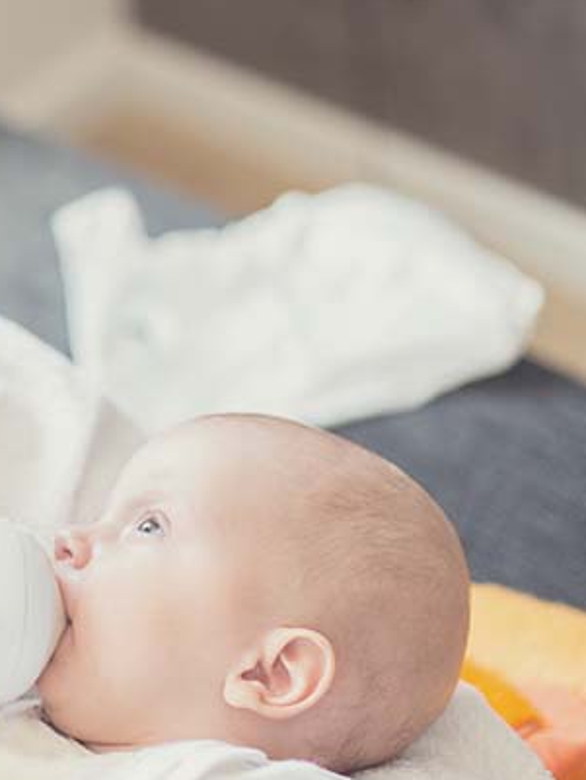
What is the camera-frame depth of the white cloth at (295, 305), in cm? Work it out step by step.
Edge pixels: (67, 308), (542, 302)
Physical size across the view ≈ 20.4 cm
Size in the image = √((542 − 67)² + (308 − 302)²) = 475 px
Focal length ≈ 3600 px
Distance from the camera = focal length × physical size ÷ size in the image = 3600 × 20.4 ÷ 475 = 154.6 cm
